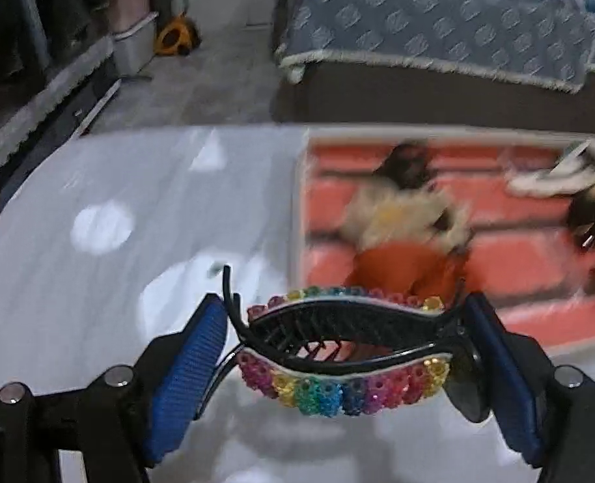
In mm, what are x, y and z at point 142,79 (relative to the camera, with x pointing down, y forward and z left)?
(-1056, 2423, 1083)

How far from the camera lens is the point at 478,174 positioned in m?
0.36

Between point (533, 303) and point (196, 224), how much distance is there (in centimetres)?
27.1

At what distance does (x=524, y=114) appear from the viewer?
149.0 centimetres

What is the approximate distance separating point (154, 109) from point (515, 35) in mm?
1897

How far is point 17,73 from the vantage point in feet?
3.92

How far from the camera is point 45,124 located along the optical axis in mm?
1539

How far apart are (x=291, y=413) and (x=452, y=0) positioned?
4.795ft

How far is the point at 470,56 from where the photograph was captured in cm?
131.7

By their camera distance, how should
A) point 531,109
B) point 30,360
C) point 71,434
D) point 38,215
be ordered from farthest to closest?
1. point 531,109
2. point 38,215
3. point 30,360
4. point 71,434

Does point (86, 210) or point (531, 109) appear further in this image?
point (531, 109)

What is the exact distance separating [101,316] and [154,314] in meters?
0.04

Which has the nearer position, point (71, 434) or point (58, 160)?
point (71, 434)

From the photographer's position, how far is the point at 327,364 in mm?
99

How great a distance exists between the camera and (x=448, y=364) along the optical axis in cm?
9.9

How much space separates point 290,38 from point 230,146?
1.07 meters

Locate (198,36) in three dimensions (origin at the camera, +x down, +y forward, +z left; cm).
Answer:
(-159.3, 281.8, 82.3)

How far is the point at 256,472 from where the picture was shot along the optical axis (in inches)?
7.61

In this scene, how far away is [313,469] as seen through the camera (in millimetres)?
194

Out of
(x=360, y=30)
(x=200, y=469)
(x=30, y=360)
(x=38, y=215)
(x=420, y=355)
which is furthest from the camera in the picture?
(x=360, y=30)

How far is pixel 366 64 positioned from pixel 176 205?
1.25 metres

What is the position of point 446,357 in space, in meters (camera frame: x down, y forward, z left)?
(0.032, 0.098, -0.038)

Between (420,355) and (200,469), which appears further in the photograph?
(200,469)
